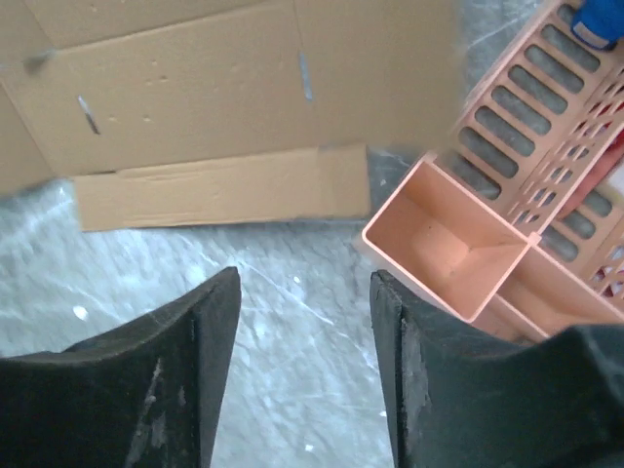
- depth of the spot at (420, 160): 234 mm
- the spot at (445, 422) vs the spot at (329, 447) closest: the spot at (445, 422)
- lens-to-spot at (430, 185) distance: 259 mm
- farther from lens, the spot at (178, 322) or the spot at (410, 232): the spot at (410, 232)
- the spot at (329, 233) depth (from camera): 318 mm
